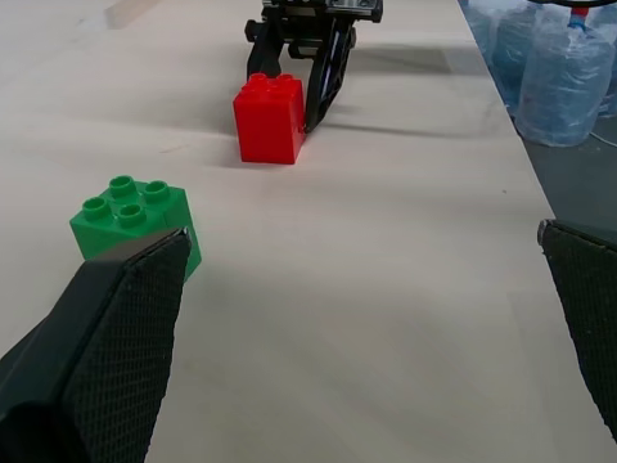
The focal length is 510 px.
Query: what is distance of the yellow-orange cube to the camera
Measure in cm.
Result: This image doesn't seem to have a yellow-orange cube in it.
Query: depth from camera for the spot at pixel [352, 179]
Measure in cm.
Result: Approx. 26.2 centimeters
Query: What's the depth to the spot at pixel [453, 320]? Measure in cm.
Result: Approx. 17.9 centimeters
